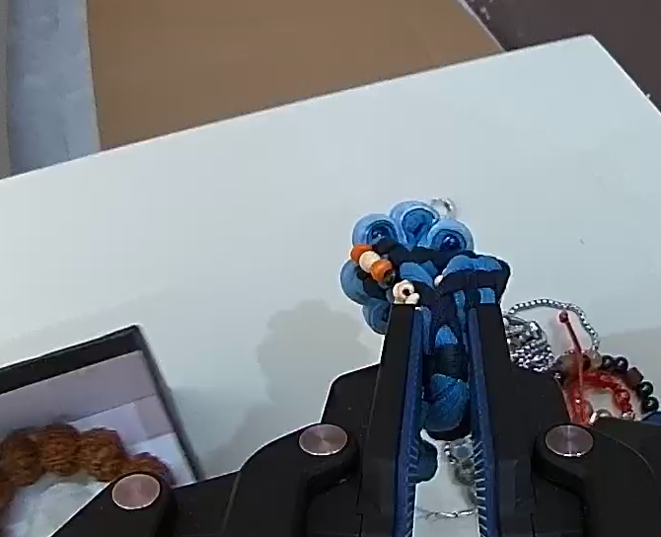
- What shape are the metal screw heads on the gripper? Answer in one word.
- Round
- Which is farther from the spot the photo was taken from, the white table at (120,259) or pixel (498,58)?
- pixel (498,58)
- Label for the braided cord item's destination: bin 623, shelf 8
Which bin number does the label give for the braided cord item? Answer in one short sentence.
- The label says it goes in bin 623.
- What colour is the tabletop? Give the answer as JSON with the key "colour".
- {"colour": "white"}
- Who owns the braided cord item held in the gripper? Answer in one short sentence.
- The photo can't tell us who owns it.
